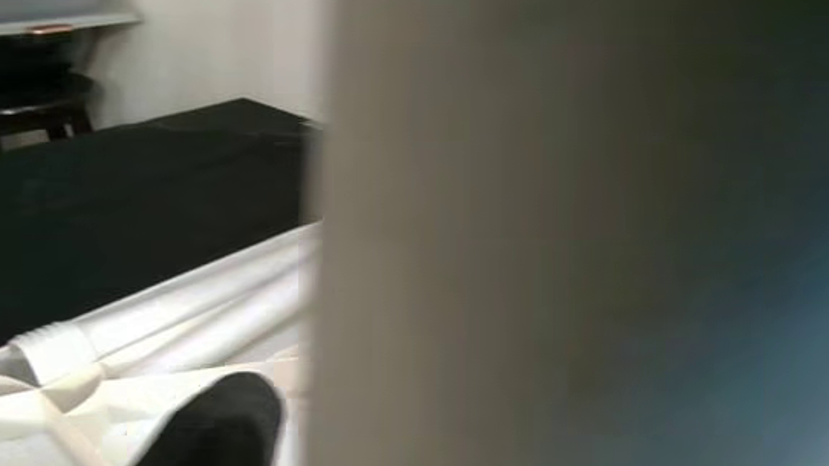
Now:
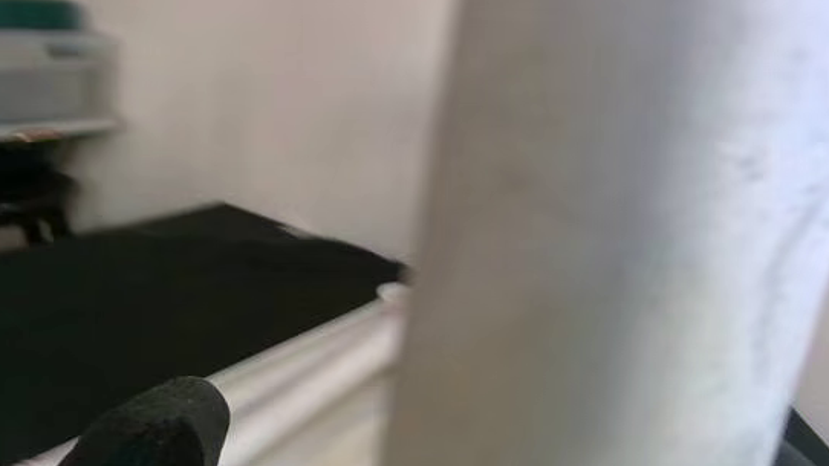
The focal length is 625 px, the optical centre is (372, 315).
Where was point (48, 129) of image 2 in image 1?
[62, 23]
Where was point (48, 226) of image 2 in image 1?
[71, 128]
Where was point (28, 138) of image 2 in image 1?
[40, 32]
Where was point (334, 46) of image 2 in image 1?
out of view
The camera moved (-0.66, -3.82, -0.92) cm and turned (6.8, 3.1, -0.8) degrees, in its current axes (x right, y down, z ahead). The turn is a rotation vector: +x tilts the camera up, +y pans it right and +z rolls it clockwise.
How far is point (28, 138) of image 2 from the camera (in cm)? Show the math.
Same point in image 1: (40, 32)
Lens distortion: small
Without the rotation = (40, 32) rotated by (-6.8, -3.1, 0.8) degrees = (15, 106)
Disparity in y = 106 - 138 = -32 px
Pixels from centre = 106 - 315 = -209 px
Depth = (focal length * move down - pixels from centre * move ahead) / disparity = (625 * (-3.82) - (-209) * (-0.92)) / (-32) = (-2387.5 - 192.28) / (-32) = -2579.78 / (-32) = 80.6 cm
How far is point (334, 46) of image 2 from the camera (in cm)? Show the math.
Same point in image 1: out of view, so can't triangulate
Depth ≈ 74.0 cm
